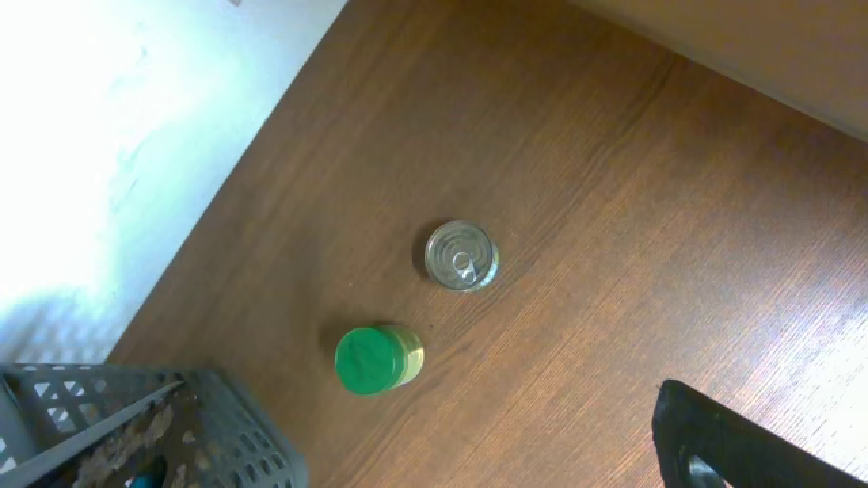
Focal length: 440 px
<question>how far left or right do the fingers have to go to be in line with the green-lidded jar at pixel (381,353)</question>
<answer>48 mm to the left</answer>
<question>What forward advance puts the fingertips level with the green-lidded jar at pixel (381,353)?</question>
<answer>Roughly 268 mm</answer>
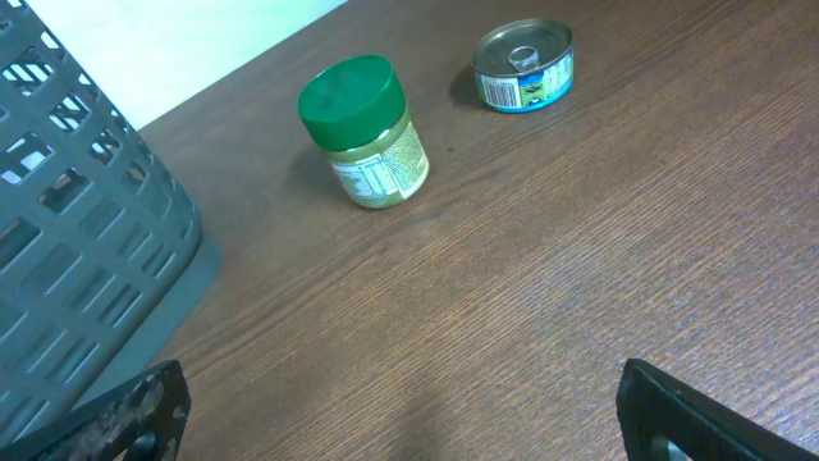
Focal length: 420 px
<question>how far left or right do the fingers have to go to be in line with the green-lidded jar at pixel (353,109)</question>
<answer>31 mm to the left</answer>
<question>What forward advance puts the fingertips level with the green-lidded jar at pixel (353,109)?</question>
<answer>Roughly 175 mm</answer>
